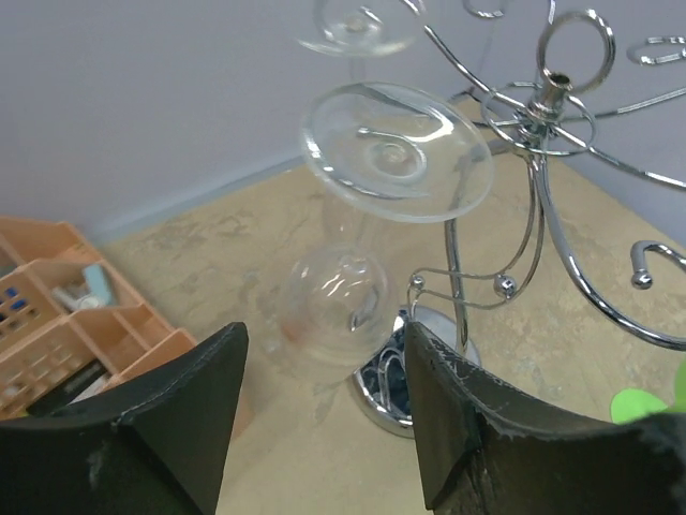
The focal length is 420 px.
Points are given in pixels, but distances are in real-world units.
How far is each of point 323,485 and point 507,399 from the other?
14.13 inches

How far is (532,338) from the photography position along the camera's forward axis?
19.50 inches

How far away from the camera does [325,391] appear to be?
438 mm

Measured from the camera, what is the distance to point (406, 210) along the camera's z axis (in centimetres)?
13.0

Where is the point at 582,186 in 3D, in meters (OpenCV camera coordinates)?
(0.380, -0.122, 0.671)

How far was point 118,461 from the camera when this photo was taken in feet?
0.205

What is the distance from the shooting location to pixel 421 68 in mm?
709

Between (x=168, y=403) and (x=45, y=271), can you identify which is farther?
(x=45, y=271)

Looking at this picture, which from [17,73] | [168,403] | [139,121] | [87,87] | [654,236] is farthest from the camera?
[654,236]

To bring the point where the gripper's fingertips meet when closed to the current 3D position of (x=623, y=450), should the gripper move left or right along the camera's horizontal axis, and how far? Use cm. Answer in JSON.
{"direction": "right", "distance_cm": 3.4}

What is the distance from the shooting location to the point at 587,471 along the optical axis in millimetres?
44

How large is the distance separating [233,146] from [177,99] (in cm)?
10.9

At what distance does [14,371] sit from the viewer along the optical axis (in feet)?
1.179

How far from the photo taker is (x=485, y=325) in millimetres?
500

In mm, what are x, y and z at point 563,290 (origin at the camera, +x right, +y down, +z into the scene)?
(281, 38, 541)

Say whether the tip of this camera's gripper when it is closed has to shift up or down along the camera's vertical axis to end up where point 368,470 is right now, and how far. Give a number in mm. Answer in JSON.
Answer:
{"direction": "down", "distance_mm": 174}

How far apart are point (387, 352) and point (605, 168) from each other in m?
0.510

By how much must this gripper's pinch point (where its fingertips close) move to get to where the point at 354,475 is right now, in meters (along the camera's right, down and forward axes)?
(0.014, 0.178, 0.244)

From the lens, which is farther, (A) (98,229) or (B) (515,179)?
(B) (515,179)

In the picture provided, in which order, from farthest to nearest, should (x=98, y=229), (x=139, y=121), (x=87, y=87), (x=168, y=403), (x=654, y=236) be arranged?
(x=654, y=236) → (x=98, y=229) → (x=139, y=121) → (x=87, y=87) → (x=168, y=403)

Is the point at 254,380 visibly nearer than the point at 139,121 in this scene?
Yes

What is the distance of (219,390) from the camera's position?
0.369 feet

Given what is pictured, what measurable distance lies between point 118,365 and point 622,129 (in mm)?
756

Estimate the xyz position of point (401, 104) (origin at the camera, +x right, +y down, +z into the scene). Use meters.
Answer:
(0.020, -0.059, 0.156)

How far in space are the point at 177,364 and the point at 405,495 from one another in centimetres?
35.6

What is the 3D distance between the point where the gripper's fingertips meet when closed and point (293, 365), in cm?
32.1

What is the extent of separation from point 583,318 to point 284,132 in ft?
1.587
